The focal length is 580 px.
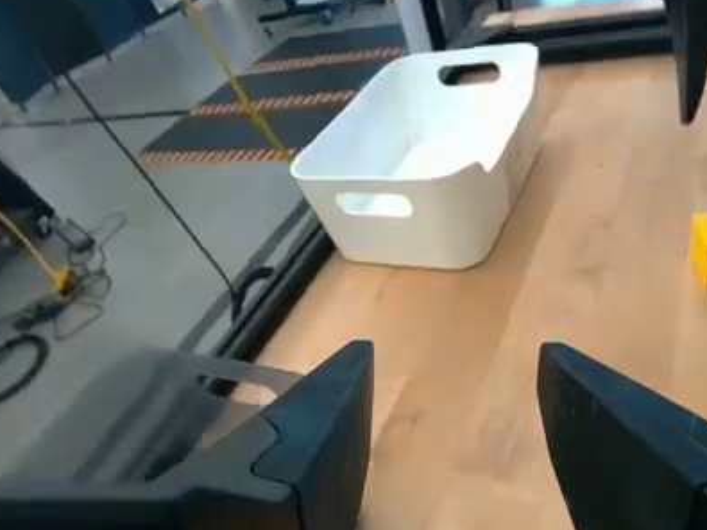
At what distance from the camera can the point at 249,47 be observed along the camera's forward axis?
455.3 centimetres

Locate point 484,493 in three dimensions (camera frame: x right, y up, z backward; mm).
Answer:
(62, -109, -269)

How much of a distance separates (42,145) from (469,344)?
176.17 inches

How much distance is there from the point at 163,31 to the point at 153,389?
234.40 inches

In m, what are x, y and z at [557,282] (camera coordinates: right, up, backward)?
(0.130, -0.011, -0.358)

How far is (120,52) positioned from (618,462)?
6123mm

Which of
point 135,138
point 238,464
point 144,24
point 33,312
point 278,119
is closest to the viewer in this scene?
point 238,464

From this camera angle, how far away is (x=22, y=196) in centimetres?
302.8

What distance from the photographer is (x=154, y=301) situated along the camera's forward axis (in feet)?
7.08

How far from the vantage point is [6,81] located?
4854 millimetres

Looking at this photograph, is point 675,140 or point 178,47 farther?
point 178,47

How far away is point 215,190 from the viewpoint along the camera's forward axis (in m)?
2.79

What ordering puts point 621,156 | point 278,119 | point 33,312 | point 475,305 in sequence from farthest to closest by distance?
point 278,119 → point 33,312 → point 621,156 → point 475,305

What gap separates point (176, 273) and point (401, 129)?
1.89 metres

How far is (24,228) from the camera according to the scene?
2935 millimetres

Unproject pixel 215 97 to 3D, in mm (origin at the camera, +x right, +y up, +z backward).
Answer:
(-886, 1087, -3886)

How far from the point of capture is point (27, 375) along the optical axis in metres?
2.07

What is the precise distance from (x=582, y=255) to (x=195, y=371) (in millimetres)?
247

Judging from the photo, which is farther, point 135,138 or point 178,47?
point 178,47

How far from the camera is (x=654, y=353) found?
29.3 centimetres

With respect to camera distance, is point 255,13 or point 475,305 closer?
point 475,305

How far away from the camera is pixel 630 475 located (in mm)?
70

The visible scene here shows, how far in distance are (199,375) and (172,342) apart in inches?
68.09
